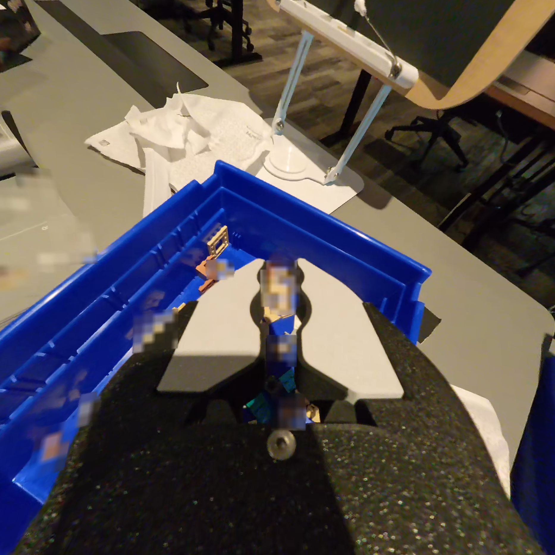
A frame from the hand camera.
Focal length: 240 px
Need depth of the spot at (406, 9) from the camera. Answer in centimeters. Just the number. 22.6
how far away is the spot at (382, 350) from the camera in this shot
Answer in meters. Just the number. 0.074
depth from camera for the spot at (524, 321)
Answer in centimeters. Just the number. 31.1
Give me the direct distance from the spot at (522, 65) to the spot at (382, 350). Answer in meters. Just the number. 1.880
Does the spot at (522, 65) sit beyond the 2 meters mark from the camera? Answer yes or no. No
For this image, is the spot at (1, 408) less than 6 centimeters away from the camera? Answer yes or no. No
